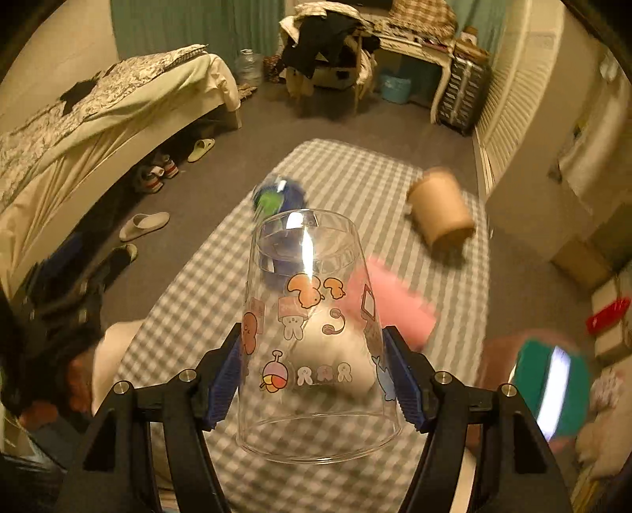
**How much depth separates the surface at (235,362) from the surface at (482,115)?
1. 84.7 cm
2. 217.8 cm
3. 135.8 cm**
3

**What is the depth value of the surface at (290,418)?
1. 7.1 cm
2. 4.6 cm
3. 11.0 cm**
1

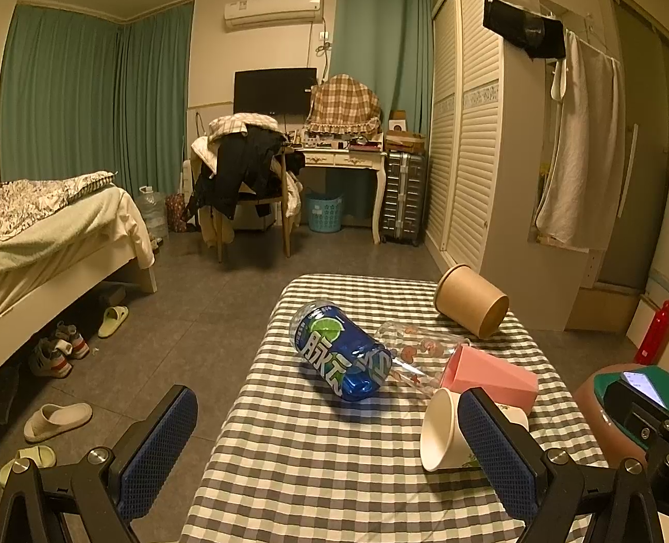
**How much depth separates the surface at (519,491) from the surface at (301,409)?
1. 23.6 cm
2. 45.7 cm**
1

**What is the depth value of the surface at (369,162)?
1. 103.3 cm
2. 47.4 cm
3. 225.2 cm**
3

